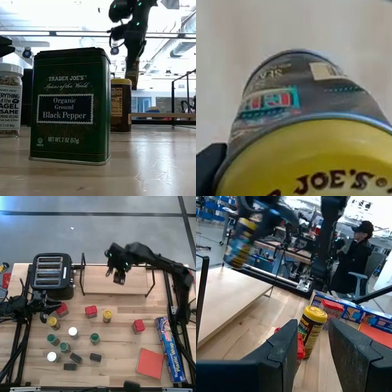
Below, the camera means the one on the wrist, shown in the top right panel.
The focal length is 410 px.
Would you say pixel (327, 14) is behind pixel (350, 195), depth-wise, from the camera's view? -> Yes.
how far between pixel (327, 14) and pixel (236, 71) -> Approximately 6.8 centimetres.
Depth ordering question: pixel (236, 71) in front of pixel (386, 169) relative to the camera? -> No.
Say which is more distant from the camera: pixel (237, 186) or pixel (272, 6). -> Pixel (272, 6).
dist pixel (272, 6) to pixel (350, 195)? -> Approximately 18.9 centimetres.
Say whether pixel (275, 30) is located less than 50 centimetres from the camera that shot this. -> Yes.
